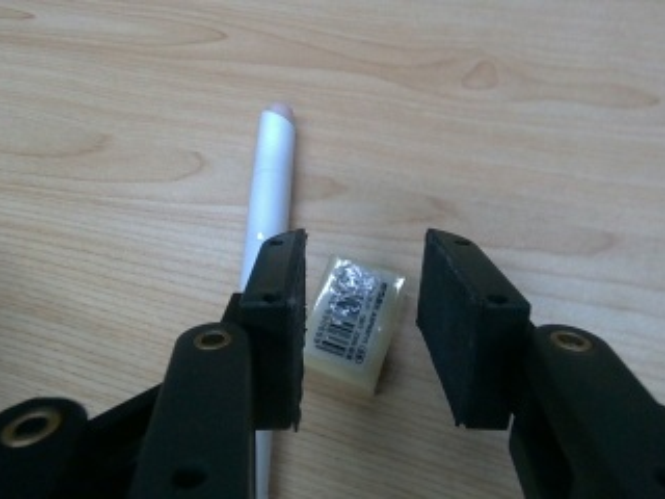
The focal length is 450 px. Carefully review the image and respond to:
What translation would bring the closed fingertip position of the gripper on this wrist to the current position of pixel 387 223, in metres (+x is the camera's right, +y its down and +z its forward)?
(0.012, -0.015, 0.030)

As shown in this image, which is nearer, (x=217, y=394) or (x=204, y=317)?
(x=217, y=394)

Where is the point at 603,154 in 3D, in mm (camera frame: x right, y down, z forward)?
(87, -30, 147)

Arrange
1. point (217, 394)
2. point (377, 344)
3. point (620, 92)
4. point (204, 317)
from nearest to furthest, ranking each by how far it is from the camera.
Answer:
point (217, 394)
point (377, 344)
point (204, 317)
point (620, 92)

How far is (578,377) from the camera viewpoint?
6.3cm

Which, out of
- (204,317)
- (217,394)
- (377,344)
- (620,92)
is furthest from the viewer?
(620,92)

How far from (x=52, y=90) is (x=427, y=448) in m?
0.193

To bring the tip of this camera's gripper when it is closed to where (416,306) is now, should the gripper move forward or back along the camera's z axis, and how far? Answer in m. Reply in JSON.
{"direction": "forward", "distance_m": 0.018}

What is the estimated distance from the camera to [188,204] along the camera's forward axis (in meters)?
0.152

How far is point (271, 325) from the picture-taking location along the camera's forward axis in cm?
7.5

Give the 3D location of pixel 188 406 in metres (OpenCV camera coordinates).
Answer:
(-0.018, 0.020, 0.057)

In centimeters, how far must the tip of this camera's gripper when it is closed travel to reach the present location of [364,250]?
2.8

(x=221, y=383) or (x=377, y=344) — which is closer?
(x=221, y=383)

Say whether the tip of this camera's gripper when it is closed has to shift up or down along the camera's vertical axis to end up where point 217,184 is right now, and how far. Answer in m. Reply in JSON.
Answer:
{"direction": "up", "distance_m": 0.029}

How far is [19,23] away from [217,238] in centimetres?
15.8

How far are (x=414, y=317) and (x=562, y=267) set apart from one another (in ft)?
0.150

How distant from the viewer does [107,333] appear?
0.135 meters

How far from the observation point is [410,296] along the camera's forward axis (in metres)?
0.132

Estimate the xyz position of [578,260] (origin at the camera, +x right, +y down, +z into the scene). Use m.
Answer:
(0.072, 0.003, 0.133)

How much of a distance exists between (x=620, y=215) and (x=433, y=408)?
82mm

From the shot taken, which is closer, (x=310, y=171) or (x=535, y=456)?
(x=535, y=456)

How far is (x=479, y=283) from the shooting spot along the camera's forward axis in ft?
0.259

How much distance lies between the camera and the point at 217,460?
0.161ft

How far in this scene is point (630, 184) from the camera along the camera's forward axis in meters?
0.142

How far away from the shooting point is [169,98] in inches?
6.87

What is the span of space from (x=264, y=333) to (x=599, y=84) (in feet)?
0.500
